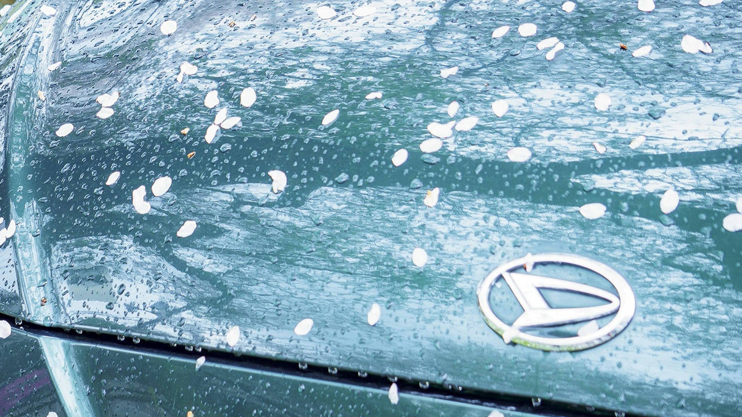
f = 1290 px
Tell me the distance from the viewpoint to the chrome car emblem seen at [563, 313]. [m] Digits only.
0.785

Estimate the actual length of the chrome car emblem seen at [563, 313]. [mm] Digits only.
97

